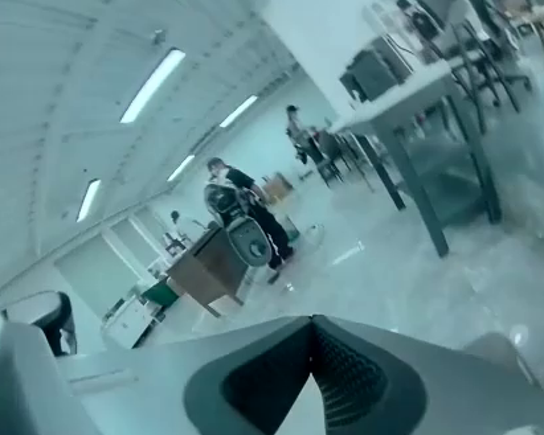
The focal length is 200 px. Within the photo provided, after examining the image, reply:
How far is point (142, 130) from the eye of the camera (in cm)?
322.1

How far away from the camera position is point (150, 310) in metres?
4.084

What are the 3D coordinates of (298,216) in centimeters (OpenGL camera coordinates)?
(41.3, 2.2, -313.4)

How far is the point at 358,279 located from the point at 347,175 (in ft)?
7.809

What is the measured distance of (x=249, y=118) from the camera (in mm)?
4782

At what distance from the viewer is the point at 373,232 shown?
137.5 cm

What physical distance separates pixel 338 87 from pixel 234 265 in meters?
2.470

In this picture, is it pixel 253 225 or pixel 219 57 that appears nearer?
pixel 253 225

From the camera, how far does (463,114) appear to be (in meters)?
0.506

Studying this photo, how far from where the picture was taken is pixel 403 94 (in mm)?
560

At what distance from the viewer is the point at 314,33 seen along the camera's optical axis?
2.004 m

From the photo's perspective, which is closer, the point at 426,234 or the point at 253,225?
the point at 426,234

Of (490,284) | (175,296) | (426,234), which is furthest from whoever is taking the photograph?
(175,296)

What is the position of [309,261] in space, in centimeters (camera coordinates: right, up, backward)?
(32.6, -39.4, -174.8)

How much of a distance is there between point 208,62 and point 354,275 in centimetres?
350.5

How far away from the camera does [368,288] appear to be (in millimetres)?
993

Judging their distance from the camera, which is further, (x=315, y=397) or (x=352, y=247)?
(x=352, y=247)

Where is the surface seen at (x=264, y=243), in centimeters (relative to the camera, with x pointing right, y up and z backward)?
(-7.5, -24.1, -183.9)

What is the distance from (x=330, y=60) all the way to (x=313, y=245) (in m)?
2.310

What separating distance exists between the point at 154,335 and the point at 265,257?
352.3 centimetres

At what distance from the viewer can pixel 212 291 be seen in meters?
1.971

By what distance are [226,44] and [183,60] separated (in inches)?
27.71

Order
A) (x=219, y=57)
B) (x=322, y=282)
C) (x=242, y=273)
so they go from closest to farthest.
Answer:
(x=322, y=282) < (x=242, y=273) < (x=219, y=57)
